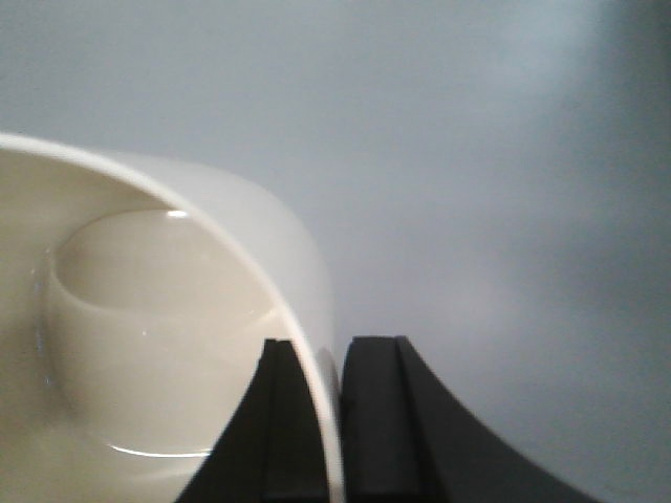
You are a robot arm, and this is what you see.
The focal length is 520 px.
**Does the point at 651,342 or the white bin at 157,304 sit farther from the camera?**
point at 651,342

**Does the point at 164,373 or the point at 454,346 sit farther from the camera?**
point at 454,346

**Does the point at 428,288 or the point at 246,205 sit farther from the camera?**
point at 428,288

